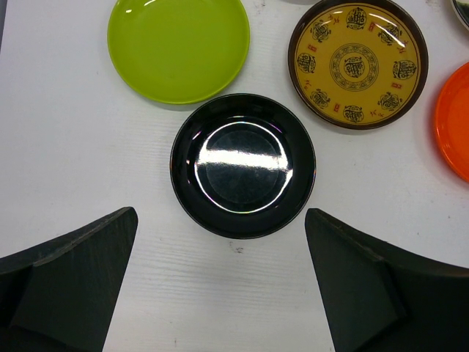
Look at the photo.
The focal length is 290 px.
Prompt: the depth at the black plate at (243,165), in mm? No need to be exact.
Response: about 306mm

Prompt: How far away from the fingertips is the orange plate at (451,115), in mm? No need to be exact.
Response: about 308mm

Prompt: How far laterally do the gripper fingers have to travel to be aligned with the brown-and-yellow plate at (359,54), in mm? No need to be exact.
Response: right 147mm

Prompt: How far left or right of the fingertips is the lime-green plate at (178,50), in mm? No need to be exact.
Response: left 55mm

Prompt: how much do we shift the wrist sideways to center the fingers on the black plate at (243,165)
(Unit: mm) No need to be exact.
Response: right 17mm

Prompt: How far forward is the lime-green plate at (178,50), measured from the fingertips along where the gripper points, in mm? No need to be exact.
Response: about 228mm

